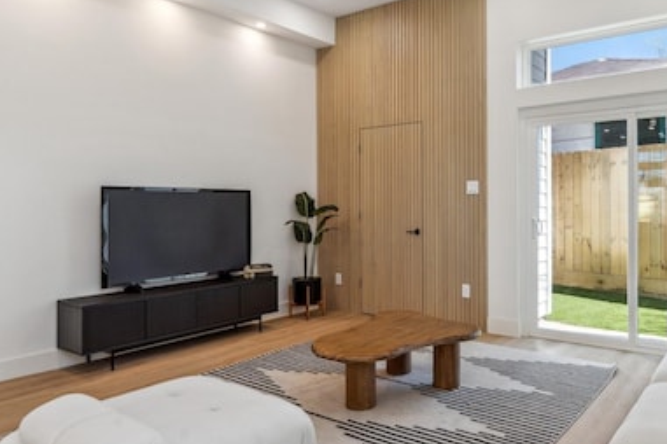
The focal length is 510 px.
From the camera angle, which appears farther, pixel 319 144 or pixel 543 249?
pixel 319 144

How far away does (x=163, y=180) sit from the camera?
197 inches

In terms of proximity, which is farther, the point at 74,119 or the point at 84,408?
the point at 74,119

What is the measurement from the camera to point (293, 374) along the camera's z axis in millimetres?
3941

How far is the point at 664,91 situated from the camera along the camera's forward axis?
3759 millimetres

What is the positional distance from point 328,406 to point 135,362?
1933 millimetres

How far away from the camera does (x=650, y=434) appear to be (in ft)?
5.52

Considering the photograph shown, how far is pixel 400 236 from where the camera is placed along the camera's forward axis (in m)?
5.58

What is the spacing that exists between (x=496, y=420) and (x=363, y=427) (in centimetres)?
77

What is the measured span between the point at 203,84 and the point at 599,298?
14.0ft

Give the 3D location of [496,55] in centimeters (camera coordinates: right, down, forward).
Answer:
(159, -163, 474)

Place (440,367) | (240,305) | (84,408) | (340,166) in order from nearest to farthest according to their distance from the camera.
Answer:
(84,408)
(440,367)
(240,305)
(340,166)

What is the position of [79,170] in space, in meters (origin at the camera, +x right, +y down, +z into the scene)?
(-1.99, -0.43, 4.52)

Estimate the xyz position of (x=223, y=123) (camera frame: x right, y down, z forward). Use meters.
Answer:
(-1.08, -1.02, 5.47)

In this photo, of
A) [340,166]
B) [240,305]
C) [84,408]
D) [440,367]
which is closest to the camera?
[84,408]

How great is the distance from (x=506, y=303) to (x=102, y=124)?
3.88m

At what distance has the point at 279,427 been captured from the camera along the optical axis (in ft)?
7.16

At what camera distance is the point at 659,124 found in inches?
153

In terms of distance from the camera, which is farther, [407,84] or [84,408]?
[407,84]

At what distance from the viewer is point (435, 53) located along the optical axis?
5189mm

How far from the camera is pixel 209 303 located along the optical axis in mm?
4864

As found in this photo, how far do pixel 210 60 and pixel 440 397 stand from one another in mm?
3915

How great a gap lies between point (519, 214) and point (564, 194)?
454 mm
